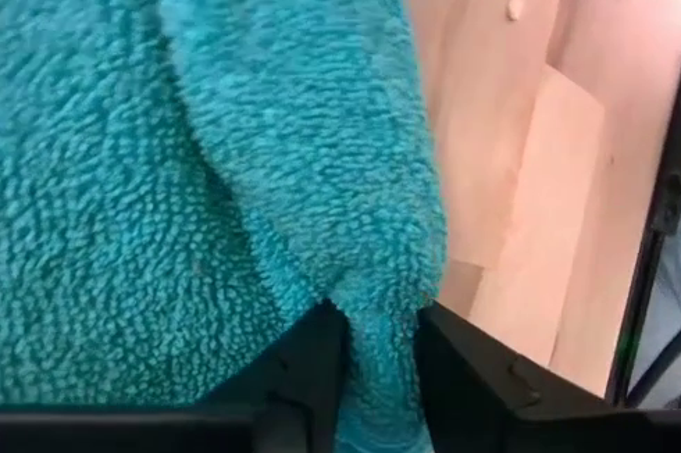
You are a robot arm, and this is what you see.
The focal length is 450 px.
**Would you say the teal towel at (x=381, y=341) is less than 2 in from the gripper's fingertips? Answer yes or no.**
yes

